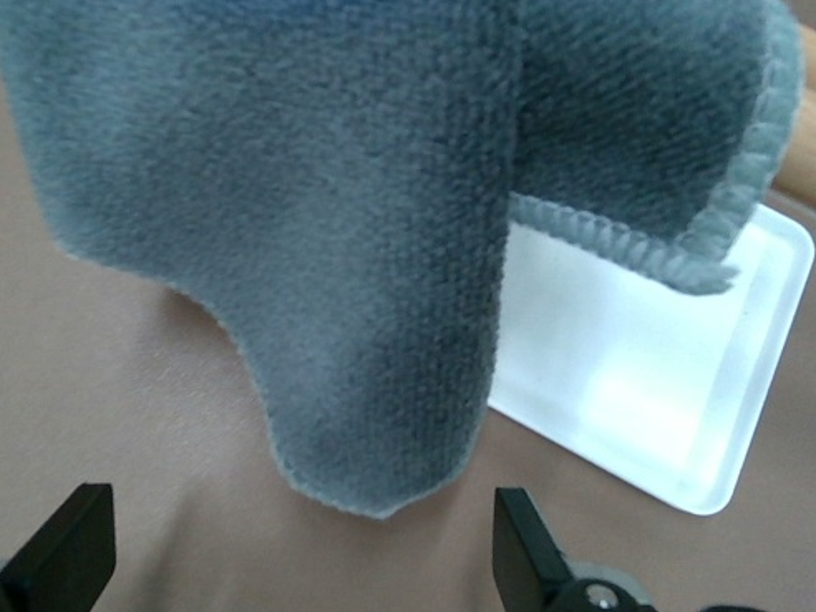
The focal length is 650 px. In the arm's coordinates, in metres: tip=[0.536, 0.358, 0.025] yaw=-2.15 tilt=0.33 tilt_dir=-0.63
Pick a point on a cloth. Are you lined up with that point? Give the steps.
Cloth: pixel (292, 165)
Spot straight below the gripper: (306, 498)
Error right in the image ≈ 0.002 m
Error up in the image ≈ 0.060 m
Image right, in the arm's axes = (cos(yaw), sin(yaw)) = (cos(-2.15), sin(-2.15)) = (-0.547, -0.837)
Image up, in the arm's axes = (-sin(yaw), cos(yaw)) = (0.837, -0.547)
Move = error right · image right + error up · image up = 0.002 · (-0.547, -0.837) + 0.060 · (0.837, -0.547) = (0.049, -0.034) m
Goal = tip + move = (0.536, 0.358) + (0.049, -0.034) = (0.585, 0.324) m
Length of the move = √(0.049² + (-0.034)²) = 0.060 m
Lined up (within 0.02 m)? 0.060 ≥ 0.02, so no
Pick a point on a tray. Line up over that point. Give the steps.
Tray: pixel (657, 382)
Spot straight below the gripper: (306, 498)
Error right in the image ≈ 0.111 m
Error up in the image ≈ 0.030 m
Image right, in the arm's axes = (cos(yaw), sin(yaw)) = (cos(-2.15), sin(-2.15)) = (-0.547, -0.837)
Image up, in the arm's axes = (-sin(yaw), cos(yaw)) = (0.837, -0.547)
Move = error right · image right + error up · image up = 0.111 · (-0.547, -0.837) + 0.030 · (0.837, -0.547) = (-0.036, -0.109) m
Goal = tip + move = (0.536, 0.358) + (-0.036, -0.109) = (0.500, 0.249) m
Length of the move = √((-0.036)² + (-0.109)²) = 0.115 m
Already lined up (within 0.02 m)? 0.115 ≥ 0.02, so no
